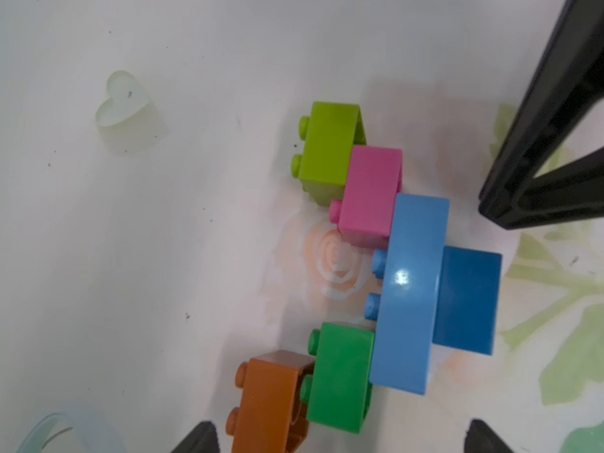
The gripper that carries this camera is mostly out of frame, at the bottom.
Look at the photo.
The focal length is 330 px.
Sideways distance, fingertips to the green brick seen at (336,389)? Tell me briefly. Should be 0.3 centimeters left.
What is the remaining forward travel for the fingers to reach the green brick seen at (336,389)? Tell me briefly. Around 2.5 centimeters to go.
